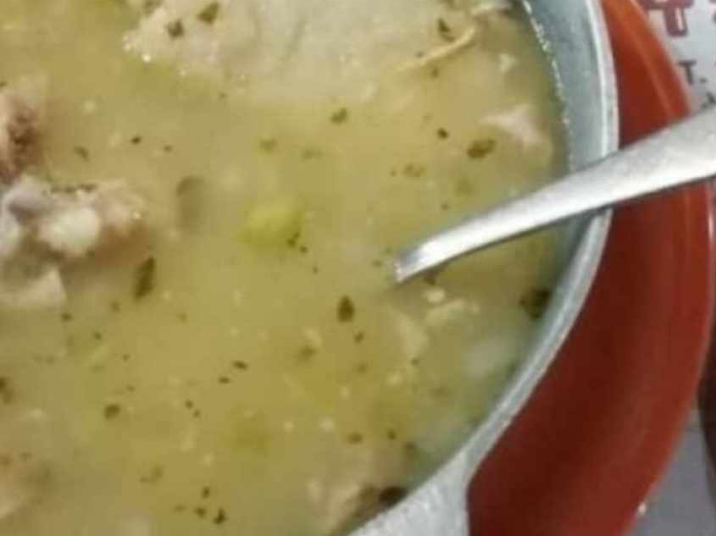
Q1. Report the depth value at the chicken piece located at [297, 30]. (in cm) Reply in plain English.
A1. 56.9 centimeters or so.

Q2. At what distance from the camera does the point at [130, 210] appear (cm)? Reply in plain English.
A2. It's 54.6 centimeters away.

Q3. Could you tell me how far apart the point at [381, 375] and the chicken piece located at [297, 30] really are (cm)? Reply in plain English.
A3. I get 8.3 centimeters.

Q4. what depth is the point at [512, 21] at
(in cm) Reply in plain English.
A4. Roughly 57.7 centimeters from the viewpoint.

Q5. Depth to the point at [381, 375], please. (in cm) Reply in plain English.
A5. The depth is 53.9 centimeters.

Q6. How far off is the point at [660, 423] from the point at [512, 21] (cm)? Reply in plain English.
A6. Around 9.7 centimeters, point to point.

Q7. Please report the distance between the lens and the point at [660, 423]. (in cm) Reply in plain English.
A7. 55.6 centimeters.

